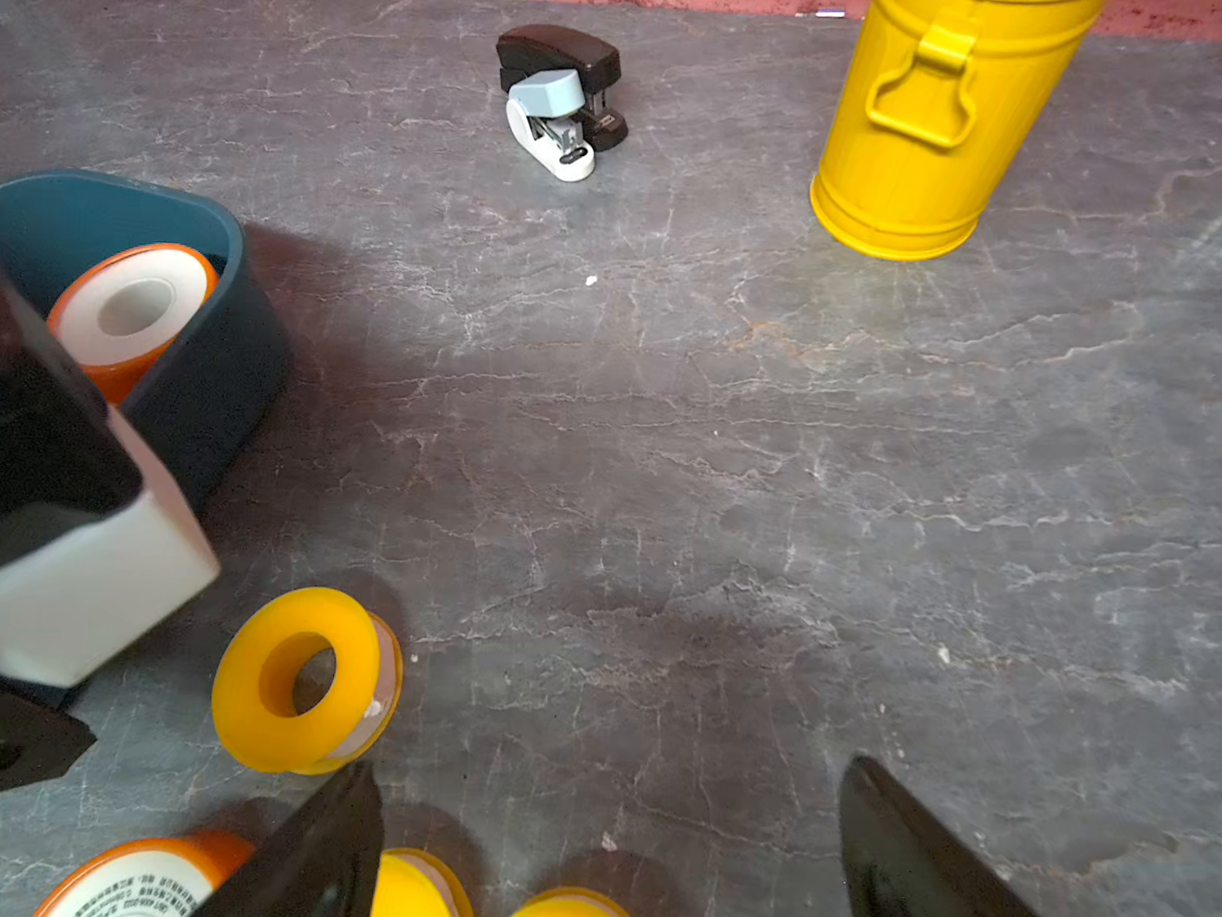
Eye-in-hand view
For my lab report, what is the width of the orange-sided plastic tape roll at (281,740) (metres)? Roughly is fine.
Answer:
0.06 metres
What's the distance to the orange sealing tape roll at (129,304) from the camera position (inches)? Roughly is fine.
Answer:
10 inches
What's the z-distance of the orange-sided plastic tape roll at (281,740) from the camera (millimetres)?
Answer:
184 millimetres
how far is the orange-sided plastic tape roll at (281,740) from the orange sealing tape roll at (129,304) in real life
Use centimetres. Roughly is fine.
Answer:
20 centimetres
